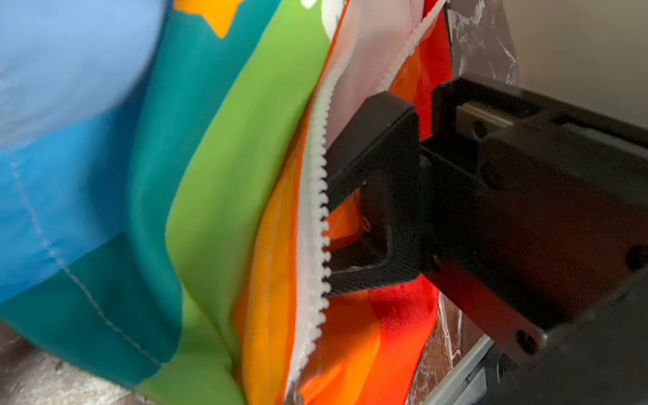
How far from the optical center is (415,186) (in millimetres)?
153

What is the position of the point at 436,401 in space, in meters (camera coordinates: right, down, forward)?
(0.075, 0.129, 0.314)

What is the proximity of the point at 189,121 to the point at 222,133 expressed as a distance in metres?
0.011

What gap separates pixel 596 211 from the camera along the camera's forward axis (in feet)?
0.337

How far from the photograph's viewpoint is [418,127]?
143mm

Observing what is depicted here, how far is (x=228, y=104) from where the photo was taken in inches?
4.16

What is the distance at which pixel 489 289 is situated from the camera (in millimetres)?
140

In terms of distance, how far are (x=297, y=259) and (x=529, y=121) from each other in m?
0.071

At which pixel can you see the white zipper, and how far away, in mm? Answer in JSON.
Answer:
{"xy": [315, 227], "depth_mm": 107}

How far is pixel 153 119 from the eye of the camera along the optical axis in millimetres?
90

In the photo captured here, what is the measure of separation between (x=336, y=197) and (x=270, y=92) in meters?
0.035

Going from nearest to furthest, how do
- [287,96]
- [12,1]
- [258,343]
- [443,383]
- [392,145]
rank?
[12,1] → [258,343] → [287,96] → [392,145] → [443,383]

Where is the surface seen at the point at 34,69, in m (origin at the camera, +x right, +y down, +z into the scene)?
(-0.050, -0.021, 0.070)

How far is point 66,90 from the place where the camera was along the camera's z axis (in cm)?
7.8

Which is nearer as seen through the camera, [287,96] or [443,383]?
[287,96]

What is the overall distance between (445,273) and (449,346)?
0.643 feet

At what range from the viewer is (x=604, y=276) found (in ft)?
0.353

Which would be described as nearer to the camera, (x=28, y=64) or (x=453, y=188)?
(x=28, y=64)
